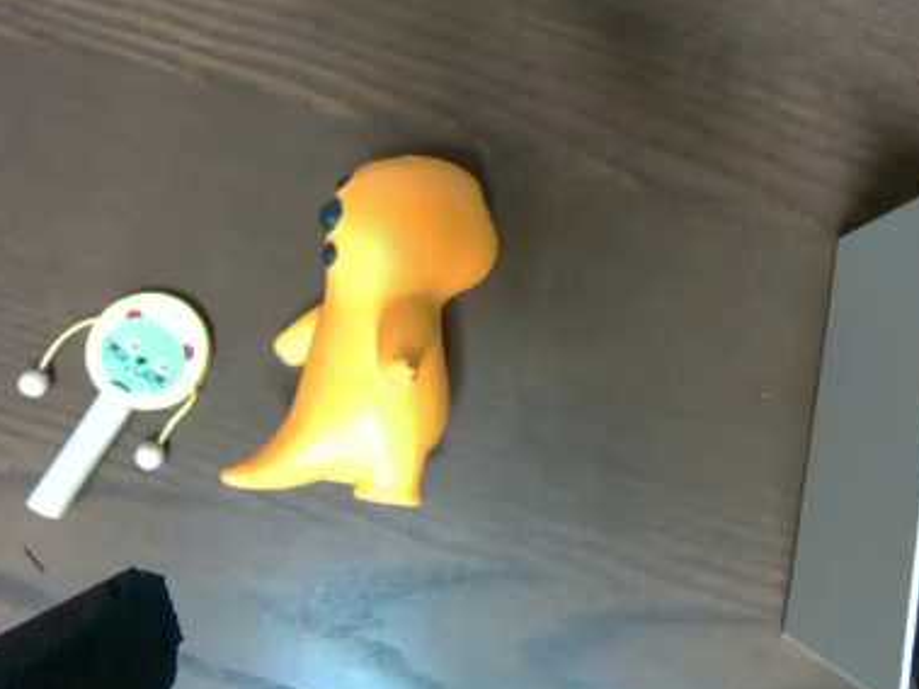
Are the gripper fingertips closer than 0.5 m to the small white rattle toy at (149, 338)?
Yep
Are the gripper fingertips closer than 0.4 m to the orange toy at (408, 219)?
Yep
